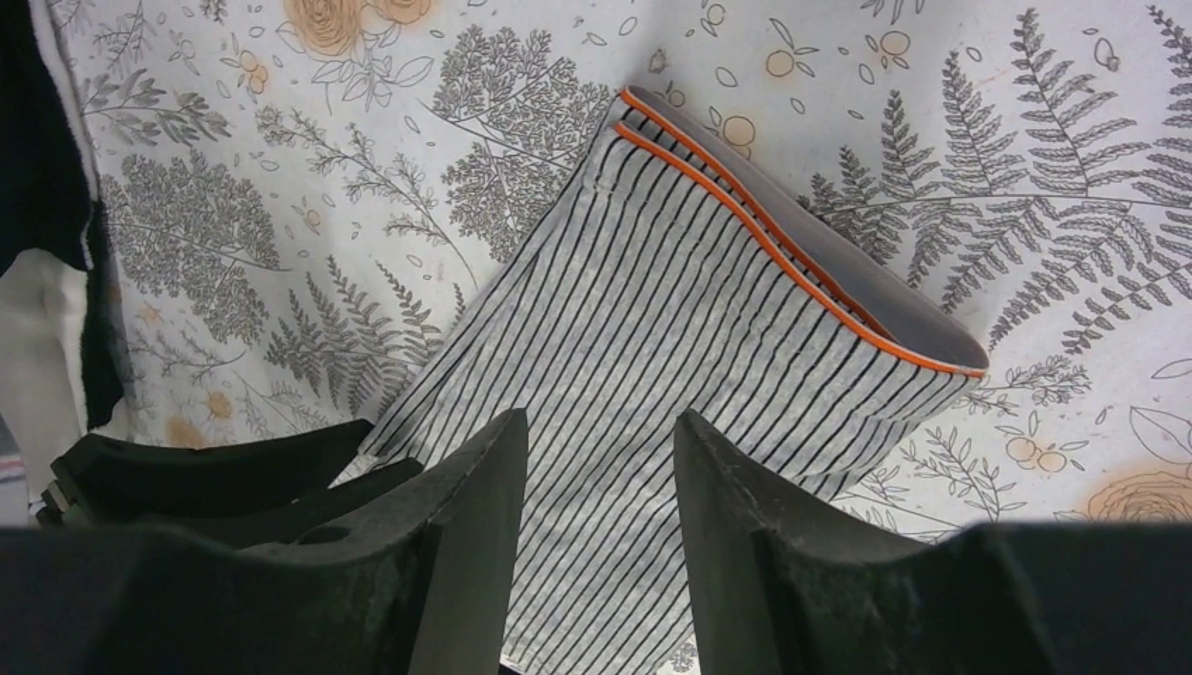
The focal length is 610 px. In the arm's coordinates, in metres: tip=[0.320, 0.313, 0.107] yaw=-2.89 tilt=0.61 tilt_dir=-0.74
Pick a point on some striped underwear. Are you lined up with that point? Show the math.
Striped underwear: pixel (681, 298)
Where the gripper would land if lowered straight down: (686, 313)
Offset right in the image ≈ -0.003 m
Offset up in the image ≈ 0.006 m
Image right, in the arm's axes = (cos(yaw), sin(yaw)) = (cos(-2.89), sin(-2.89)) = (-0.969, -0.249)
Image up, in the arm's axes = (-sin(yaw), cos(yaw)) = (0.249, -0.969)
Move = offset right × image right + offset up × image up = -0.003 × (-0.969, -0.249) + 0.006 × (0.249, -0.969) = (0.004, -0.005) m
Target = tip + move = (0.320, 0.313) + (0.004, -0.005) = (0.324, 0.308) m
Distance to move = √(0.004² + (-0.005)²) = 0.006 m
Lined up (within 0.02 m)? 0.006 < 0.02, so yes
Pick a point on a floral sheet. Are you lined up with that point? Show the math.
Floral sheet: pixel (336, 139)
Where the gripper would land if lowered straight down: (686, 313)
Offset right in the image ≈ -0.163 m
Offset up in the image ≈ 0.061 m
Image right, in the arm's axes = (cos(yaw), sin(yaw)) = (cos(-2.89), sin(-2.89)) = (-0.969, -0.249)
Image up, in the arm's axes = (-sin(yaw), cos(yaw)) = (0.249, -0.969)
Move = offset right × image right + offset up × image up = -0.163 × (-0.969, -0.249) + 0.061 × (0.249, -0.969) = (0.173, -0.019) m
Target = tip + move = (0.320, 0.313) + (0.173, -0.019) = (0.493, 0.294) m
Distance to move = √(0.173² + (-0.019)²) = 0.174 m
Lined up (within 0.02 m)? 0.174 ≥ 0.02, so no
